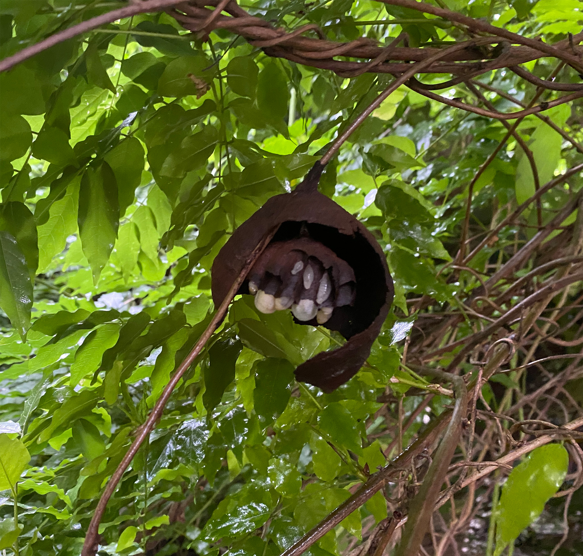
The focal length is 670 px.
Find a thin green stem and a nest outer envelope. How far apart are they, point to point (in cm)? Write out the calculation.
Thin green stem: at (142, 33), depth ≈ 29.3 cm
Nest outer envelope: at (344, 246), depth ≈ 26.5 cm
Difference across the image ≈ 12.7 cm
Depth difference = 29.3 - 26.5 = 2.8 cm
Straight-line distance = sqrt(difference across the image^2 + depth difference^2) = sqrt(12.7^2 + 2.8^2) = 13.0 cm
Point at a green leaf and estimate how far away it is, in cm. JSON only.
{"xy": [98, 216], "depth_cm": 34.9}
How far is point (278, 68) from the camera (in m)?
0.385
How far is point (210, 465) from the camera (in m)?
0.379
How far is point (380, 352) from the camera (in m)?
0.328
